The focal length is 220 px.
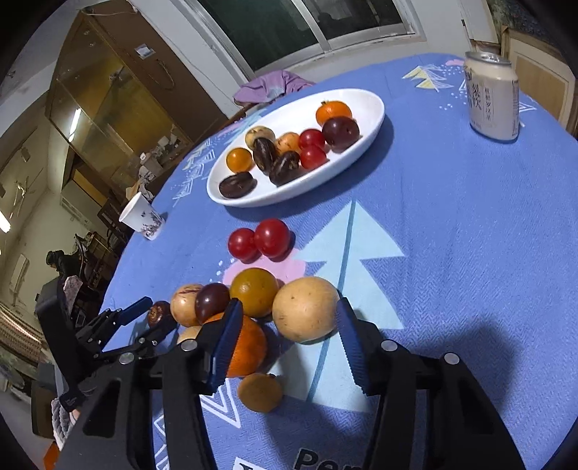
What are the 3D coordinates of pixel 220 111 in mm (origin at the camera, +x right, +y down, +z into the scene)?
(-489, -944, 1291)

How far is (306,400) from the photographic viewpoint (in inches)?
4.61

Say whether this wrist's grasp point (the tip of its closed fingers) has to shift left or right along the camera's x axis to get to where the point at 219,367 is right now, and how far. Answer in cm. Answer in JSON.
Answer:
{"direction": "left", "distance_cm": 2.8}

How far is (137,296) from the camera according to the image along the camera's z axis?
304 mm

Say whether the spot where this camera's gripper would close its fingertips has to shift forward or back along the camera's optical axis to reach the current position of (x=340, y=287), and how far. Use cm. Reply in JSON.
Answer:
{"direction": "forward", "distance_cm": 2.4}

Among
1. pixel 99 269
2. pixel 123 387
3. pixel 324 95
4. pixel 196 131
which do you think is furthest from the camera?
pixel 99 269

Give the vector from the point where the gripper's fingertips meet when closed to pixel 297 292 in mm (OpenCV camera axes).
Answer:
(3, -9, 2)

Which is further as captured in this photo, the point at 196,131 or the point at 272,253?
the point at 196,131

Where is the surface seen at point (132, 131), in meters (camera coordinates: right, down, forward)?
(-1.140, -0.834, 1.143)

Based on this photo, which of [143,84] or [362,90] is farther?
[143,84]

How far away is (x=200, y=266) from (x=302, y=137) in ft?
0.627

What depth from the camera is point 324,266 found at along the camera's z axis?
169 millimetres

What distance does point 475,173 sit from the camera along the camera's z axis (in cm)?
13.9

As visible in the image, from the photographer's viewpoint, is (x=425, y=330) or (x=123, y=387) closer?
(x=123, y=387)

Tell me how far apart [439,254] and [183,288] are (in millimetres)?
215

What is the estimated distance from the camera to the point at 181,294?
0.184m

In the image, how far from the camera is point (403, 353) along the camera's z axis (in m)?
0.067

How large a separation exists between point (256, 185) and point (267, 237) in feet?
0.386

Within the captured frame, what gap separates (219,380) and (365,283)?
111 millimetres

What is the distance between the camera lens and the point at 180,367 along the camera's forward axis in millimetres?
61

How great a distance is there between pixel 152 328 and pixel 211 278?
0.283 feet

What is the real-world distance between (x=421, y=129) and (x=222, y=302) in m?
0.275

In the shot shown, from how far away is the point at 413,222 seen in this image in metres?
0.150

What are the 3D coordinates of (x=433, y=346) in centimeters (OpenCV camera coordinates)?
(8.2, 5.7, 9.9)

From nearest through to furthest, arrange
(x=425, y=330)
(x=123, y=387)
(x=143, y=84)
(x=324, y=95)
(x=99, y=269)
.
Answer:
(x=123, y=387) → (x=425, y=330) → (x=324, y=95) → (x=143, y=84) → (x=99, y=269)

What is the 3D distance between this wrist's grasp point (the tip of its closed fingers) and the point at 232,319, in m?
0.042

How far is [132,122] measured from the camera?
107.8 centimetres
